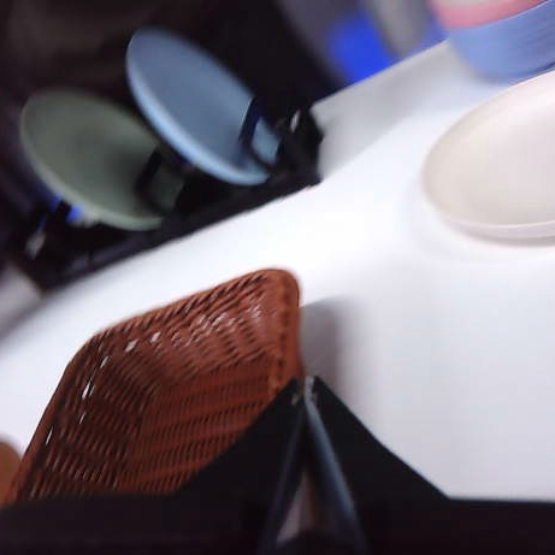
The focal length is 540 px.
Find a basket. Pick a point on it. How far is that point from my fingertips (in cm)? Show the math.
Where the fingertips would meet: pixel (310, 417), depth ≈ 12.3 cm
Basket: pixel (160, 391), depth ≈ 41.6 cm
Forward = object depth - fingertip depth = 41.6 - 12.3 = 29.3 cm
Right of the fingertips ≈ -11.2 cm
Down from the fingertips ≈ 5.1 cm
Straight-line distance = √(forward² + right² + down²) = √(29.3² + (-11.2)² + 5.1²) = 31.8 cm
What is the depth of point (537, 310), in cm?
33.0
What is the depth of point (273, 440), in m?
0.096
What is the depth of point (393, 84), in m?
0.673
